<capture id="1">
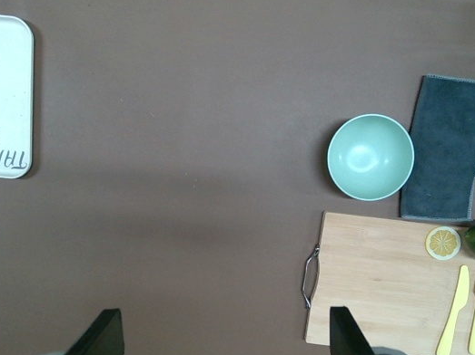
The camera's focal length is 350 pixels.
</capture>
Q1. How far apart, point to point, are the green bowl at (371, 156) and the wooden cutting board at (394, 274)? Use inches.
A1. 8.2 in.

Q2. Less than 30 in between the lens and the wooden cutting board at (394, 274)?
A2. Yes.

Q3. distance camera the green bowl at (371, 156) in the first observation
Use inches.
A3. 22.5 in.

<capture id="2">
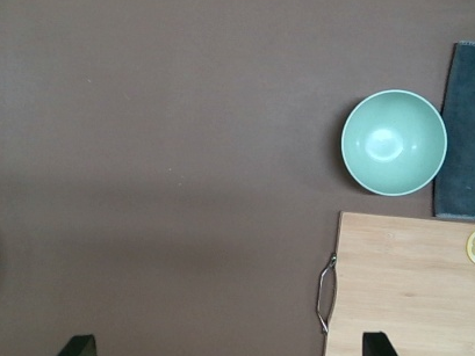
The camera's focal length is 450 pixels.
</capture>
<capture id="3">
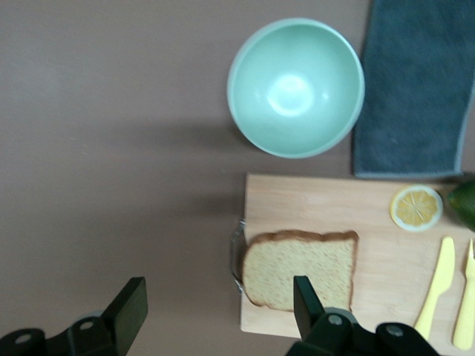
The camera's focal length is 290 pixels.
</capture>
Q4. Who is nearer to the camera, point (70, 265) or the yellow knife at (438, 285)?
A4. The yellow knife at (438, 285).

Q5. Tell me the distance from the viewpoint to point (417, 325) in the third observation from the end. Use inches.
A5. 23.3 in.

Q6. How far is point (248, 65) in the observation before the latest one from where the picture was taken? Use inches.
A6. 24.0 in.

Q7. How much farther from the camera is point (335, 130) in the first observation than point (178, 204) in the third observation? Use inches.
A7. 7.5 in.

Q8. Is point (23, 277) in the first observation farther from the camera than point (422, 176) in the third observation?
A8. Yes.

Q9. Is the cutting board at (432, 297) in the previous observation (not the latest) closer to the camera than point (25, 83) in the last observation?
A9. No.

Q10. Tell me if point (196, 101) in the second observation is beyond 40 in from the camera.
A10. No.

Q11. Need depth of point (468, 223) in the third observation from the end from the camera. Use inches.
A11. 23.0 in.

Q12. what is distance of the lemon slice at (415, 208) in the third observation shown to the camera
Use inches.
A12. 13.5 in.

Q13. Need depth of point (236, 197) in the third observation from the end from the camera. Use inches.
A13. 23.6 in.

